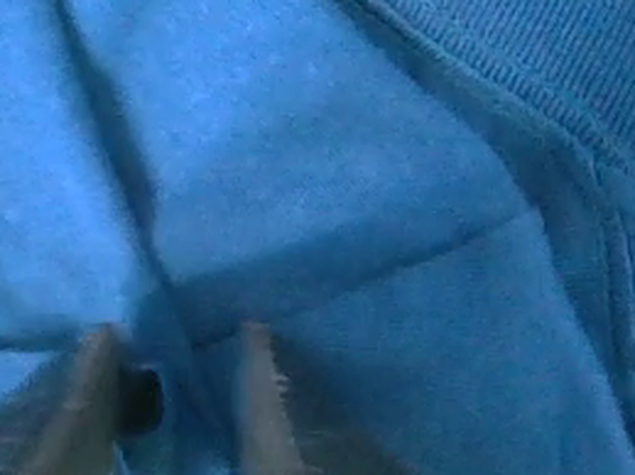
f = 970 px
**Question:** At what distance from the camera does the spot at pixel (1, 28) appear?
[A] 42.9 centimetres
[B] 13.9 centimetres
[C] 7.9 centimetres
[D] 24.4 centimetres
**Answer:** B

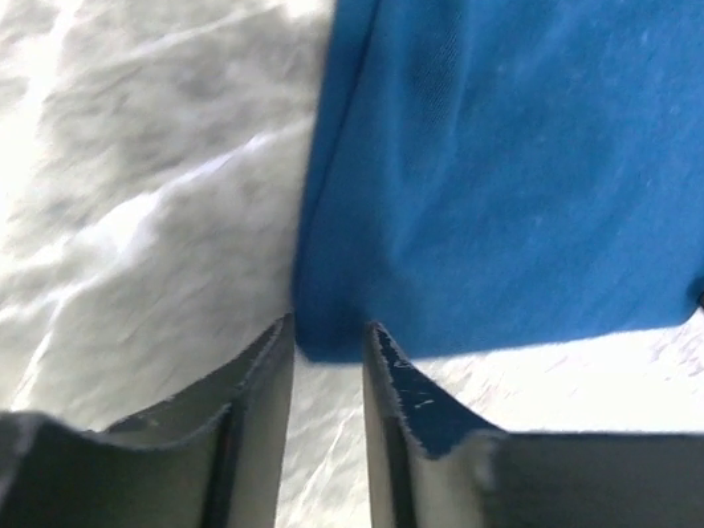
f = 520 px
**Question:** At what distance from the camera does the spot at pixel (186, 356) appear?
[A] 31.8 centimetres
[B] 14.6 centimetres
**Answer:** B

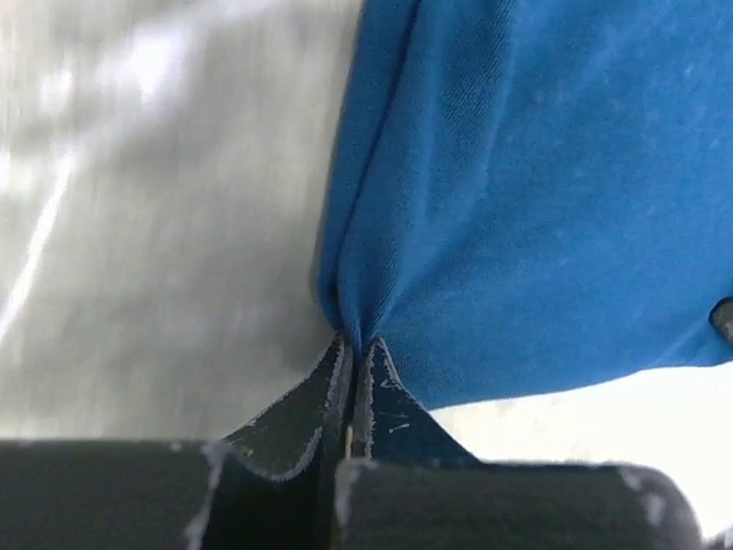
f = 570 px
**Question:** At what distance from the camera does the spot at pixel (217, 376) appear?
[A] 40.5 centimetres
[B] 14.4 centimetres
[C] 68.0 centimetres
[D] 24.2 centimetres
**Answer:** B

